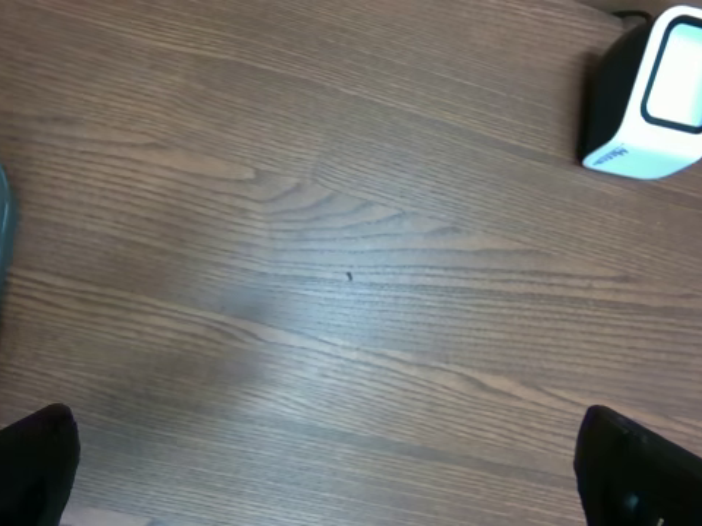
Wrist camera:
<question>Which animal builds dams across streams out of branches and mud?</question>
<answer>Beavers build dams across streams out of branches and mud.</answer>
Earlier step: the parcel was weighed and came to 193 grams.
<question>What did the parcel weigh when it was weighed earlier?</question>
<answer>The parcel weighed 193 grams.</answer>
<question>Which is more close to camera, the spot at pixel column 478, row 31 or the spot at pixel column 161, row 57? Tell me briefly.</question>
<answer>The closer one is the spot at pixel column 161, row 57.</answer>
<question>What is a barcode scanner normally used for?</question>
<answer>A barcode scanner is normally used to read the codes printed on items so they can be identified.</answer>
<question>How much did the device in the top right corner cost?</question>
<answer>I can't tell what the device cost from the photo.</answer>
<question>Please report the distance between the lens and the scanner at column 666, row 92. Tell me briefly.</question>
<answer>Somewhere near 40.3 cm.</answer>
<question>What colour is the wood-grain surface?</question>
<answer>The wood-grain surface is brown.</answer>
